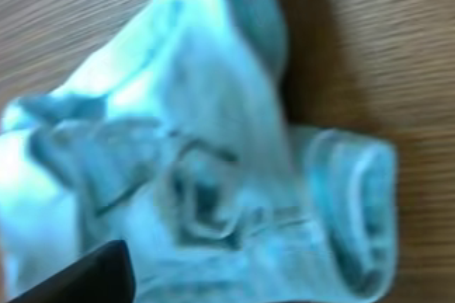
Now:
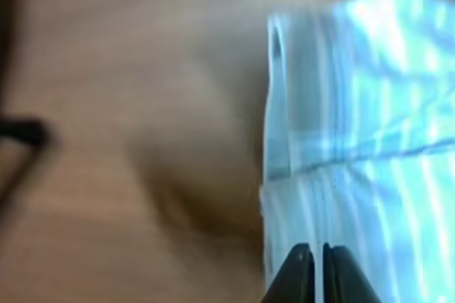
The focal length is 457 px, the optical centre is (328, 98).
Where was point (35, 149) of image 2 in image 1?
moved
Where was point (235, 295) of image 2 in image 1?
out of view
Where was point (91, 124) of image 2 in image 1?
out of view
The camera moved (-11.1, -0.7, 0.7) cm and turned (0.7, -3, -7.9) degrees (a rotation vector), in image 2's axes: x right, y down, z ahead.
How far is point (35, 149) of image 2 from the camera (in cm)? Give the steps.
Match in image 1: it moved, so can't triangulate
Depth by eye ≈ 20.4 cm
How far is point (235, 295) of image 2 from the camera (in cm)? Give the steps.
Match in image 1: out of view, so can't triangulate
Depth by eye ≈ 26.6 cm
